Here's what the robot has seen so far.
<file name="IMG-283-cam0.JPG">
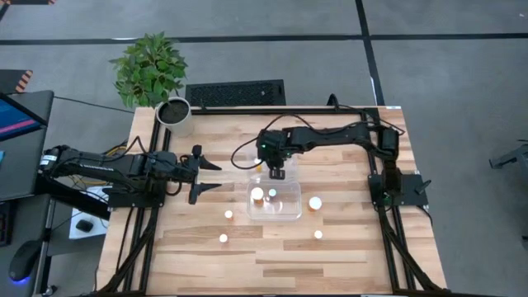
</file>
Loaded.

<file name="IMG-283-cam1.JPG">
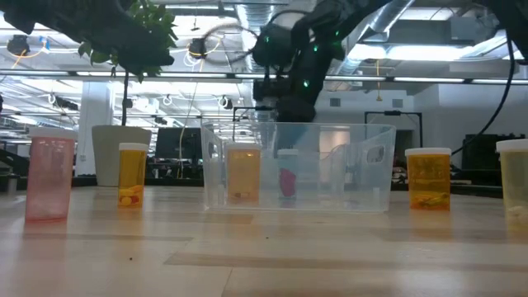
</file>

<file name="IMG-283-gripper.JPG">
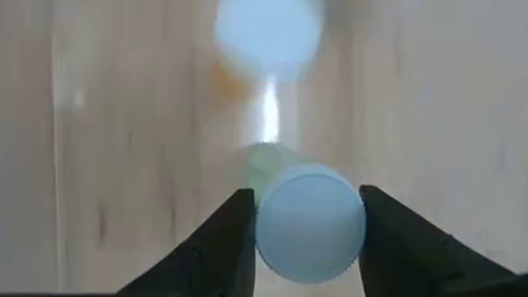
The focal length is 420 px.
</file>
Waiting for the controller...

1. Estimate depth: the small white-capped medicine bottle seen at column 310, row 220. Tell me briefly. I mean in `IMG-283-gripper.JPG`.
Close to 0.094m.
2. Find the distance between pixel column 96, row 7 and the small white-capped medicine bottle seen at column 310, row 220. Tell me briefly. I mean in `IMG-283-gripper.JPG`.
Somewhere around 0.120m.
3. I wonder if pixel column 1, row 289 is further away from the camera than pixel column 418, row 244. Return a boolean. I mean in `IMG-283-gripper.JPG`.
true
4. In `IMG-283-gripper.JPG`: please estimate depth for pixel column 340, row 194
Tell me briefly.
0.094m.
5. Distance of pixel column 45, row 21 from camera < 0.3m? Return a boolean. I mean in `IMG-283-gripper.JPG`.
true
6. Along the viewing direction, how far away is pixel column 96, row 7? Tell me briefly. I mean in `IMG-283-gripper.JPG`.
0.157m.
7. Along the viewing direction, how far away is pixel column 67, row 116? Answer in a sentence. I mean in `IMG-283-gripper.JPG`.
I'd say 0.157m.
